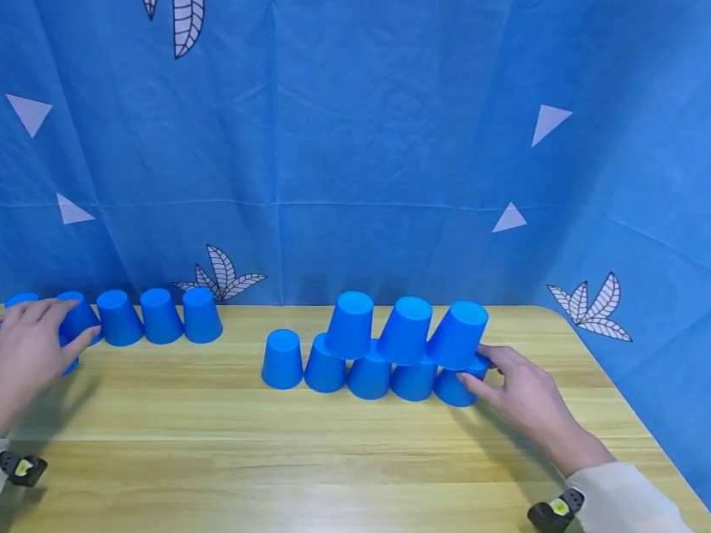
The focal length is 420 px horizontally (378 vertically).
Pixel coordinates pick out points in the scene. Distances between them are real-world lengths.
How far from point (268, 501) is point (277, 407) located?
0.13 meters

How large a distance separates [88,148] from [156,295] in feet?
0.77

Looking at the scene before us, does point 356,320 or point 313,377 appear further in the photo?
point 313,377

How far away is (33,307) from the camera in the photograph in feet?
1.42

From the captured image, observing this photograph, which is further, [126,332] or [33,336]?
[126,332]

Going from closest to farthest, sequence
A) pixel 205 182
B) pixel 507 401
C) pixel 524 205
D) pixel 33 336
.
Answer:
pixel 33 336, pixel 507 401, pixel 205 182, pixel 524 205

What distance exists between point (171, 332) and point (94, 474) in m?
0.23

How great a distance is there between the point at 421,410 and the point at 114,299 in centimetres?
46.9

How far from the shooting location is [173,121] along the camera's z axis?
47.9 cm

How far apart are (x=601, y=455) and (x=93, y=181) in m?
0.68

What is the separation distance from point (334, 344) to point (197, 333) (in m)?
0.23

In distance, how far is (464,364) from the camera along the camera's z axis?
0.55m

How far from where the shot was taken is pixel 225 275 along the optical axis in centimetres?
65.6

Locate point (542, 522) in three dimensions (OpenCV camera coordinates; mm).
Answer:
(186, 288, 441)

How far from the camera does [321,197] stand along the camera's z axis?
0.58 m

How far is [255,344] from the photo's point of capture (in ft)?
2.09

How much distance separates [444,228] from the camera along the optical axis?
0.64 m

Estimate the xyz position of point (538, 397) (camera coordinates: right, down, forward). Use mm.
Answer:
(198, 161, 484)

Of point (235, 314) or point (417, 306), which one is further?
point (235, 314)

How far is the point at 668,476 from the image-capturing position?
55.6cm

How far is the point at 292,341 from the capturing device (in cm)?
54.5

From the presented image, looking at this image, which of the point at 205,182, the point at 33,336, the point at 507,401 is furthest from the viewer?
the point at 205,182

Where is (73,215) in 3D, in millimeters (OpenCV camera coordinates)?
(-399, -81, 545)
